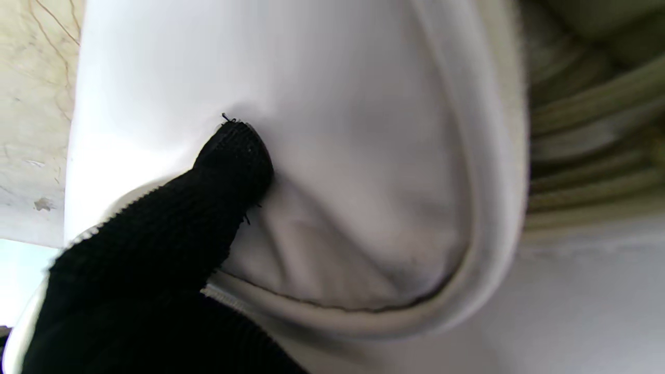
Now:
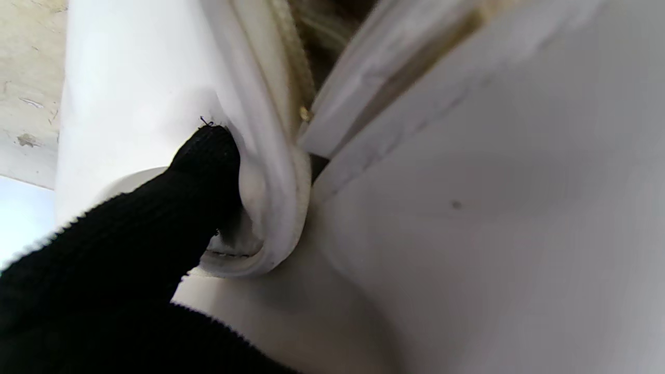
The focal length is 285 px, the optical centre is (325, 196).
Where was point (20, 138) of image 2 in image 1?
[36, 203]
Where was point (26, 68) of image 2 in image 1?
[17, 124]
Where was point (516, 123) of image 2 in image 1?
out of view
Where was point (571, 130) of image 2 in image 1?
out of view
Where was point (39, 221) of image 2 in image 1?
hidden
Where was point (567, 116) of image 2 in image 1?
out of view
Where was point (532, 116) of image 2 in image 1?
out of view
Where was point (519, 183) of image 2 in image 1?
out of view
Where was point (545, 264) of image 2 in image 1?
out of view
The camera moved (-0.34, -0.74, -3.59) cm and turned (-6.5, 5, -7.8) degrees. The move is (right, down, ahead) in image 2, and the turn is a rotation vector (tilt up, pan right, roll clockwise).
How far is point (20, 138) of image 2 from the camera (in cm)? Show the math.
Same point in image 1: (36, 203)
Lens distortion: too large to triangulate
Estimated depth ~ 36.0 cm
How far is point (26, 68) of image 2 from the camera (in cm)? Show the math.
Same point in image 1: (17, 124)
Lens distortion: too large to triangulate
Estimated depth ~ 20.5 cm
